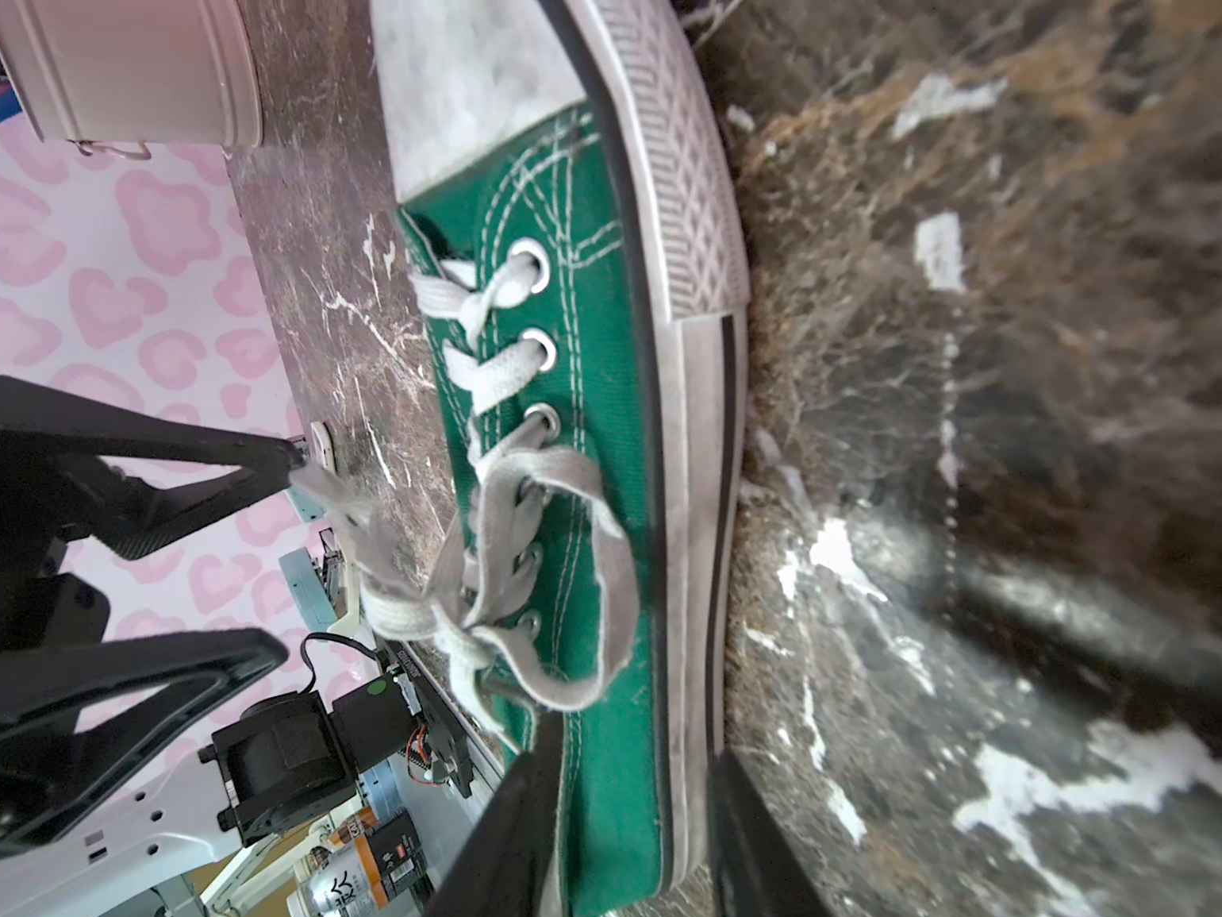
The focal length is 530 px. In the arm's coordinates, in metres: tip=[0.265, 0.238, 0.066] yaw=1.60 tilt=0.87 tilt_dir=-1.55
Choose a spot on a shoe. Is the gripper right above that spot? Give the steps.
Shoe: pixel (555, 144)
Going straight down, the gripper lands at: (800, 631)
Error right in the picture ≈ -0.043 m
Error up in the picture ≈ 0.095 m
Picture right, in the arm's axes = (cos(yaw), sin(yaw)) = (cos(1.60), sin(1.60)) = (-0.029, 1.000)
Picture up, in the arm's axes = (-sin(yaw), cos(yaw)) = (-1.000, -0.029)
Move = error right × picture right + error up × picture up = -0.043 × (-0.029, 1.000) + 0.095 × (-1.000, -0.029) = (-0.094, -0.046) m
New position = tip + move = (0.265, 0.238) + (-0.094, -0.046) = (0.171, 0.192) m
Length of the move = √((-0.094)² + (-0.046)²) = 0.105 m
Lined up (within 0.02 m)? 0.105 ≥ 0.02, so no
